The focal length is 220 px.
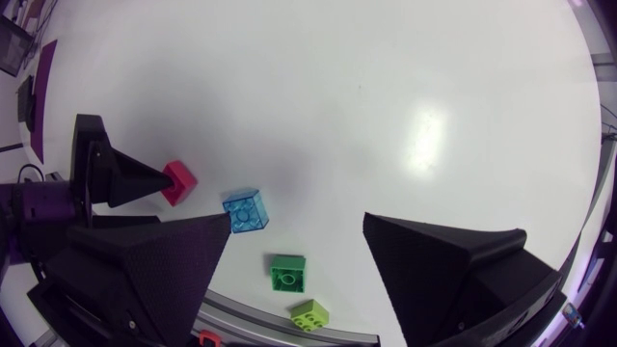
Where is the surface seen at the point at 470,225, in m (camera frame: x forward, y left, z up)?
(0.178, -0.185, -0.068)

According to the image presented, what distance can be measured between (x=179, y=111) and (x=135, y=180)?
9.7cm

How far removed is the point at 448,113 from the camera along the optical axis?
0.540 ft

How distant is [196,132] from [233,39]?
0.10 metres

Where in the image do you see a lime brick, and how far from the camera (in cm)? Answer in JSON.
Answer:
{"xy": [308, 313], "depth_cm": 19.6}

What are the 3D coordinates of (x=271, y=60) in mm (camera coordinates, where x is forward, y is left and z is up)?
(177, 25, 90)

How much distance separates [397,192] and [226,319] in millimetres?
232

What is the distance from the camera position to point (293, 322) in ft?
0.72

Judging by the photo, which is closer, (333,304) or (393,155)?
(393,155)

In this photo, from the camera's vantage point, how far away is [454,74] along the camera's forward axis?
0.515ft

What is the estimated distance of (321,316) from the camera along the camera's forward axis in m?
0.20

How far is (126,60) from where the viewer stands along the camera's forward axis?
194 mm

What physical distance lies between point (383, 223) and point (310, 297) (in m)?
0.17

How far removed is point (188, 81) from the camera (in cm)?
18.9

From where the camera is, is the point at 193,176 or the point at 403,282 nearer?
the point at 403,282

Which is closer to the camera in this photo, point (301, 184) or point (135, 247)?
point (135, 247)

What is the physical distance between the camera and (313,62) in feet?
0.57

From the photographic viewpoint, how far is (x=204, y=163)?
0.657 ft
